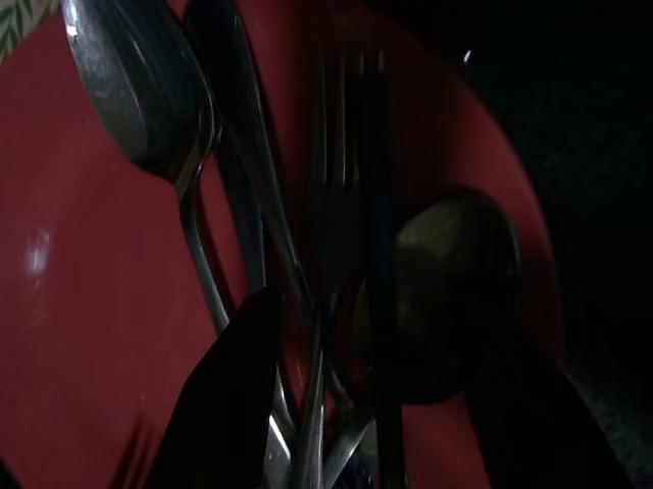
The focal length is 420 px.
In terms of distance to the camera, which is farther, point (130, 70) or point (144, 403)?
point (144, 403)

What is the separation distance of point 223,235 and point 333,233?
0.034m

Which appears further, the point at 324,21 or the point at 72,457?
the point at 72,457

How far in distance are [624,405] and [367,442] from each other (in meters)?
0.081

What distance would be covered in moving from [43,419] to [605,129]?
21.9 cm

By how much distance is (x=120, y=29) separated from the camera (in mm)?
110

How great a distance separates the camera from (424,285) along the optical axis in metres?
0.104

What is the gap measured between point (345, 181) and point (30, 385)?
0.486 feet

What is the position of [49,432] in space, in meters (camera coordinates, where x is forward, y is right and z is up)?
(0.160, -0.108, -0.075)

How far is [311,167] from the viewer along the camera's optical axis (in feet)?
0.366

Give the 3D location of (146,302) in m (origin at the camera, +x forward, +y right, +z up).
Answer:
(0.146, -0.064, -0.022)

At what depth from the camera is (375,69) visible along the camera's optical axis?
10.7cm

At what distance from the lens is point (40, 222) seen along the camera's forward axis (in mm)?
150

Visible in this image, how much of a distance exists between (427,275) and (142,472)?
13.7 cm

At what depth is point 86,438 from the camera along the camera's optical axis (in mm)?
160

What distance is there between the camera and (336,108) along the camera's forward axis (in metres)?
0.111

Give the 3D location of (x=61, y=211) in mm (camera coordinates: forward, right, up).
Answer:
(148, -96, 11)

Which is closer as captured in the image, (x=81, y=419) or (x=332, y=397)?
(x=332, y=397)

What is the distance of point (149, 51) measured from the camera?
0.110 metres

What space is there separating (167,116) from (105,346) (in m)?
0.093

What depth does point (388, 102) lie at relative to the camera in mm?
105
